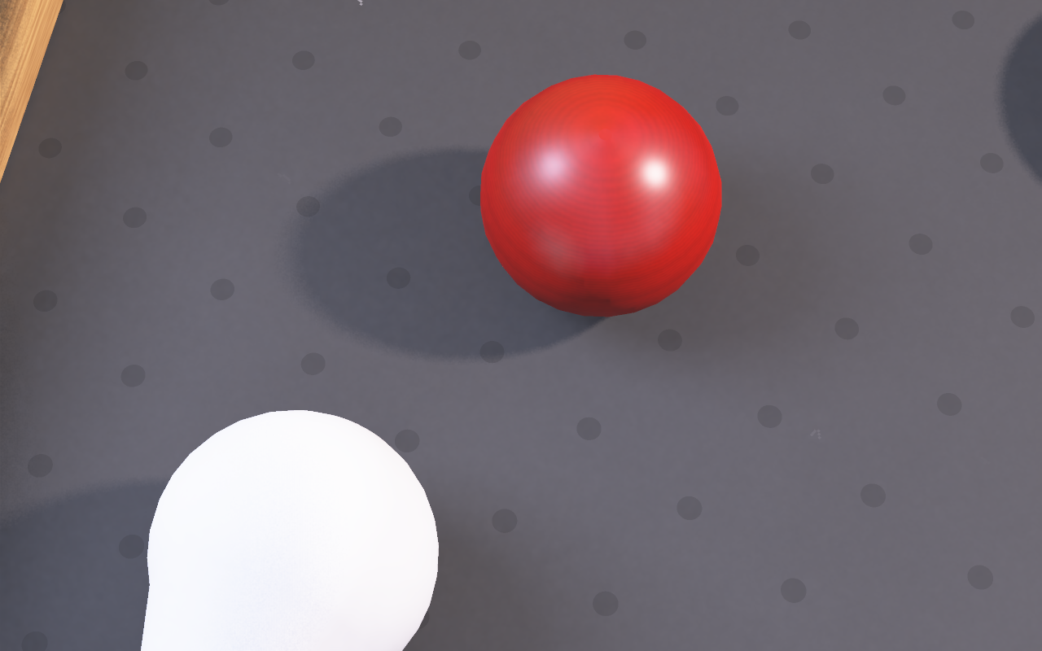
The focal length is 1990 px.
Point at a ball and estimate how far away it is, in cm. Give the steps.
Pixel: (601, 195)
Edges: (480, 195), (721, 195)
Size in pixels = 721 − 480 = 241 px
Physical size ≈ 4.2 cm
Depth = focal length × physical size / size in pixels = 1990 × 4.2 / 241 = 34.7 cm
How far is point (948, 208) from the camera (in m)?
0.376
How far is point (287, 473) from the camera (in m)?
0.304
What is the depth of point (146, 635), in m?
0.309
